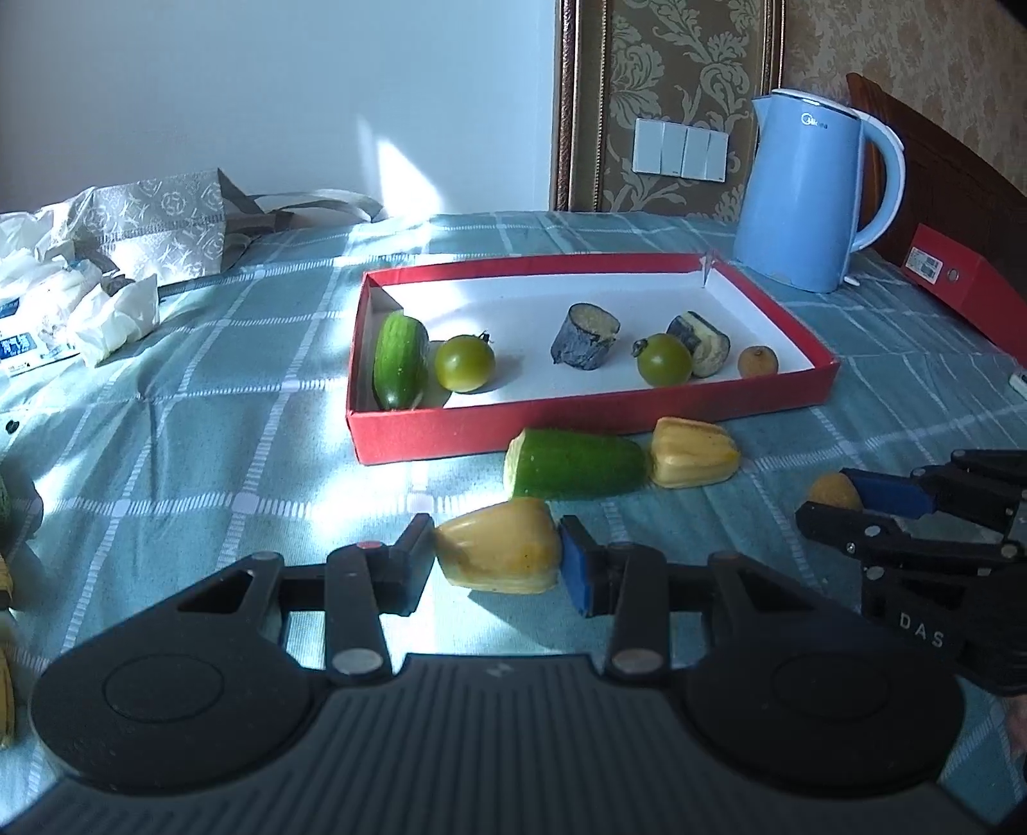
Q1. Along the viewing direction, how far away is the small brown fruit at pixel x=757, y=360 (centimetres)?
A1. Maybe 28.4 centimetres.

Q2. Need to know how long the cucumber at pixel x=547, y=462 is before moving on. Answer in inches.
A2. Probably 2.7 inches.

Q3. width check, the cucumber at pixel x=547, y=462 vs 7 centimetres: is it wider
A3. no

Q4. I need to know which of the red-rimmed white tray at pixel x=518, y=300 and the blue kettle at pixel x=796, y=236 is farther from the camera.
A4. That would be the blue kettle.

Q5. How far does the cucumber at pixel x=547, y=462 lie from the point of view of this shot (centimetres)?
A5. The cucumber at pixel x=547, y=462 sits about 20.8 centimetres away.

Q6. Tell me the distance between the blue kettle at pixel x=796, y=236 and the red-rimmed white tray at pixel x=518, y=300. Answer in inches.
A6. Around 13.7 inches, point to point.

